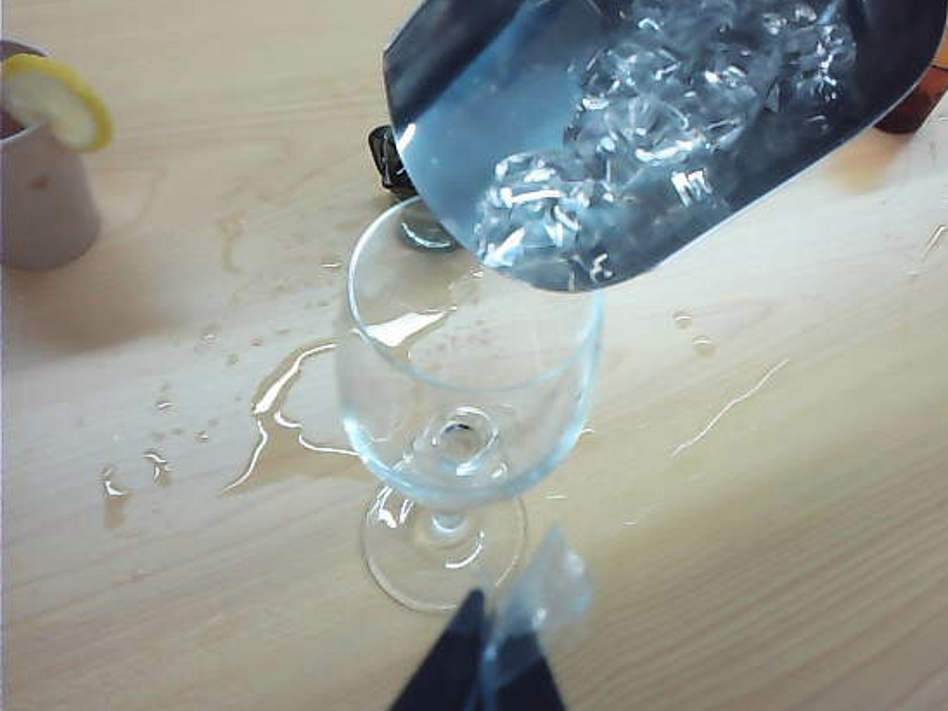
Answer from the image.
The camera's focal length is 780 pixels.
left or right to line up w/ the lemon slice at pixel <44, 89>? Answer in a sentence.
That's left.
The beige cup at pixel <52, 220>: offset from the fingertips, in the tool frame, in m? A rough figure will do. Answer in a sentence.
It's 0.24 m left, 0.07 m down and 0.29 m forward in the gripper's frame.
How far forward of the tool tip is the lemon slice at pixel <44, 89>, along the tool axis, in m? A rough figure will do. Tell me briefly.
0.27 m forward.
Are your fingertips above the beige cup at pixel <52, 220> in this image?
No.
